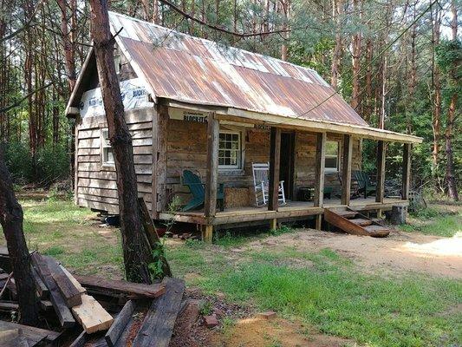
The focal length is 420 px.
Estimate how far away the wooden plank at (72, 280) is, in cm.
419.9
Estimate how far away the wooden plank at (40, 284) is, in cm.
408.6
